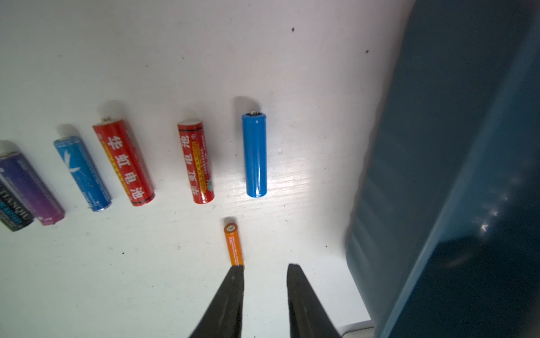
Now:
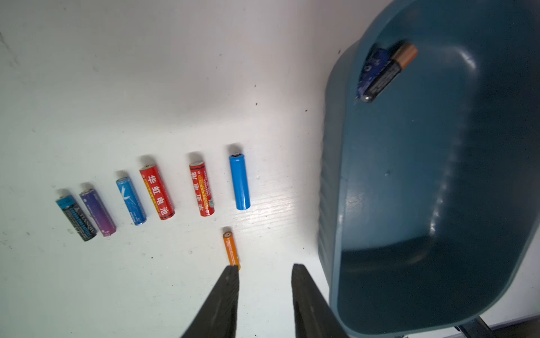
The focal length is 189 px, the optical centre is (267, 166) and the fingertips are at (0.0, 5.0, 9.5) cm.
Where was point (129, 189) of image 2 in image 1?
[78, 156]
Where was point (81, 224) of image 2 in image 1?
[2, 207]
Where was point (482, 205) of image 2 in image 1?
out of view
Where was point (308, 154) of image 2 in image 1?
[357, 122]
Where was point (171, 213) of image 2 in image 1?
[149, 197]
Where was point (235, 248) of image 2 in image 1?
[239, 244]
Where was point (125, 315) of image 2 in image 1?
[90, 319]
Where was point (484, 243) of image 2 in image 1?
out of view
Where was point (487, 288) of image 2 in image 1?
out of view
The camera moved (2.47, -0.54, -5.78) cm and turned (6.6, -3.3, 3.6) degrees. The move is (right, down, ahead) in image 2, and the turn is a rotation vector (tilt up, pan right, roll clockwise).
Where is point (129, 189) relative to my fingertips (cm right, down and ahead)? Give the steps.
Same point in image 1: (78, 156)
Lens distortion: small
Corrected for the turn = (78, 156) rotated by (-6.6, 3.3, -3.6) degrees = (98, 189)
Parallax in x = 98 - 129 = -31 px
Pixels from centre = 98 - 267 = -169 px
Depth = (focal length * move right - pixels from centre * move ahead) / parallax = (189 * 2.47 - (-169) * (-5.78)) / (-31) = (466.83 - 976.82) / (-31) = -509.99 / (-31) = 16.5 cm
Right of the camera ≈ -12.1 cm
Down from the camera ≈ 1.8 cm
From the fingertips = (right, down, depth) - fingertips = (-12.1, 1.8, 16.5) - (0.0, 5.0, 9.5) = (-12.1, -3.2, 7.0) cm
Would closing now pinch that exact spot? no
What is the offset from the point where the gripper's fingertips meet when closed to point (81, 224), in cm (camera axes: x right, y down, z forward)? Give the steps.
Same point in image 1: (2, 207)
Lens distortion: small
Corrected for the turn = (2, 207) rotated by (-6.6, 3.3, -3.6) degrees = (27, 242)
Parallax in x = 27 - 81 = -54 px
Pixels from centre = 27 - 267 = -240 px
Depth = (focal length * move right - pixels from centre * move ahead) / parallax = (189 * 2.47 - (-240) * (-5.78)) / (-54) = (466.83 - 1387.2) / (-54) = -920.37 / (-54) = 17.0 cm
Right of the camera ≈ -16.9 cm
Down from the camera ≈ 4.9 cm
From the fingertips = (right, down, depth) - fingertips = (-16.9, 4.9, 17.0) - (0.0, 5.0, 9.5) = (-16.9, -0.1, 7.5) cm
Would closing now pinch that exact spot? no
